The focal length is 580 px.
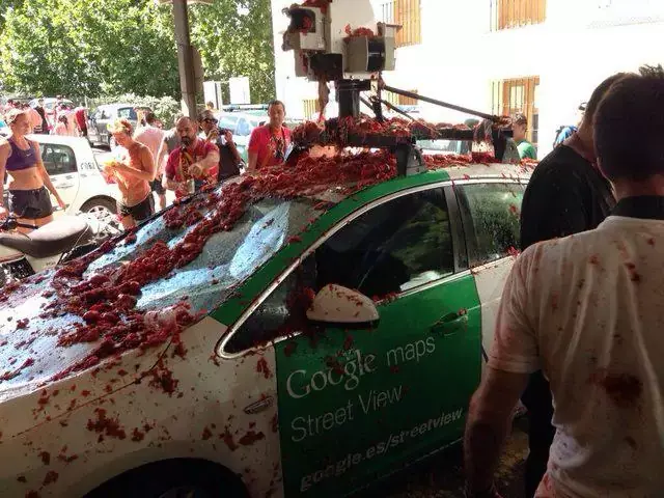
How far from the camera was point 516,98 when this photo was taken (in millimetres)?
14625

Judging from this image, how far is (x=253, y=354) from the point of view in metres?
2.27

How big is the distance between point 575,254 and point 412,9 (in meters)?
17.1

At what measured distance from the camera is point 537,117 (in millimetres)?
13875

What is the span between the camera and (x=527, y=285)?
132 cm

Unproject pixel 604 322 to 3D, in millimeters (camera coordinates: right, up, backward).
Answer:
(573, -154, -1214)

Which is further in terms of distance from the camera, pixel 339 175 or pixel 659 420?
pixel 339 175

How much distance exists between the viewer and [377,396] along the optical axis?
2.53 m

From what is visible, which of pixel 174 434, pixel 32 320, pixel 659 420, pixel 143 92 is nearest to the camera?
pixel 659 420

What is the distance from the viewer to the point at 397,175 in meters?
2.91

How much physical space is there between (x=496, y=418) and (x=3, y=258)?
4.14 metres

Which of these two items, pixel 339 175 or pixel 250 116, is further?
pixel 250 116

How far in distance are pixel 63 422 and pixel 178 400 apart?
385mm

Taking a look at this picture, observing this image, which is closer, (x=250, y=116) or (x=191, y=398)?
(x=191, y=398)

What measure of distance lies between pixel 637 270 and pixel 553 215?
1.14m

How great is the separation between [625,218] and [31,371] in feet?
6.78

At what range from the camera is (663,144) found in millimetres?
1226

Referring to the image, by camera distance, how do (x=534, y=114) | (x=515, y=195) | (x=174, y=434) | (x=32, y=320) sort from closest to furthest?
1. (x=174, y=434)
2. (x=32, y=320)
3. (x=515, y=195)
4. (x=534, y=114)

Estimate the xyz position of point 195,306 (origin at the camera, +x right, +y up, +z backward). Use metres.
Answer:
(-0.56, -0.24, -2.39)

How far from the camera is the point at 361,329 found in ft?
7.76

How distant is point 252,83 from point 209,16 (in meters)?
3.98

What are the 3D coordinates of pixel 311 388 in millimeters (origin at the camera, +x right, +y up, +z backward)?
(-82, -569, -2354)

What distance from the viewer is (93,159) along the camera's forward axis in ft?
30.7
